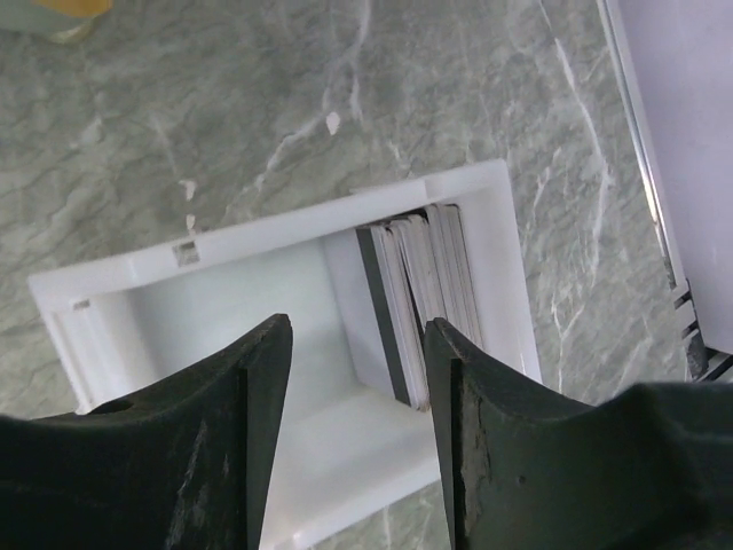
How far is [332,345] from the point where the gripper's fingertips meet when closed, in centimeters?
9.9

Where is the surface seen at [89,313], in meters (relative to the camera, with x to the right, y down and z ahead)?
(-0.103, 0.015, 0.161)

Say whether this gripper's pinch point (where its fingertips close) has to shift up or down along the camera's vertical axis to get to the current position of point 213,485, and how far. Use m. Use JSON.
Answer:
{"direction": "down", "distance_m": 0.022}

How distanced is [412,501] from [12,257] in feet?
0.81

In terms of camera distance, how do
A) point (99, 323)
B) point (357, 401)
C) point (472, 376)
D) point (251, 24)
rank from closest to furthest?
point (472, 376), point (99, 323), point (251, 24), point (357, 401)

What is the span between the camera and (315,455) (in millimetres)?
200

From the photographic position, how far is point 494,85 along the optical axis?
26.2 cm

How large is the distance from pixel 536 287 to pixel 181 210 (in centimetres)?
21.5

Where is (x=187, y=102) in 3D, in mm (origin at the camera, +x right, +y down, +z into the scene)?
(-85, -77, 203)

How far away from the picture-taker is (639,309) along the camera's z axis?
330 mm

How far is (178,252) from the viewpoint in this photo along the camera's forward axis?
5.36 inches

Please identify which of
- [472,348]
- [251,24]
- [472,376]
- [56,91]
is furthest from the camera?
[251,24]

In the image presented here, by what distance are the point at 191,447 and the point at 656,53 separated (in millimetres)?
384

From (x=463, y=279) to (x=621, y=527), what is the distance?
0.16 m

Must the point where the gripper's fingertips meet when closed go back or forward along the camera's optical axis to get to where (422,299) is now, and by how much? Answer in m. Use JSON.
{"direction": "forward", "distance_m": 0.047}

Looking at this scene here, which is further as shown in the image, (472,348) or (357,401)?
(357,401)

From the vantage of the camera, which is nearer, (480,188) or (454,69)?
(480,188)

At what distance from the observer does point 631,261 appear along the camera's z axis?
1.054ft

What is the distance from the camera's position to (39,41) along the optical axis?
7.11 inches

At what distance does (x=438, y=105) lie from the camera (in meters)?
0.25

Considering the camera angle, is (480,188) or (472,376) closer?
(472,376)

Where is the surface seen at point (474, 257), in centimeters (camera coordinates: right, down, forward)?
(4.4, -0.6, 19.8)

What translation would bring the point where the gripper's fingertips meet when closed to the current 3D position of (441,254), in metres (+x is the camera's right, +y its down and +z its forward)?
(0.032, -0.024, 0.049)

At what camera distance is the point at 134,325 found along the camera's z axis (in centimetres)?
20.6

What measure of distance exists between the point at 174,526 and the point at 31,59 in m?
0.20

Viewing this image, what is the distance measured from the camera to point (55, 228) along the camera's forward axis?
0.19 m

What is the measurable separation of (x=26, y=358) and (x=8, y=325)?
0.051 feet
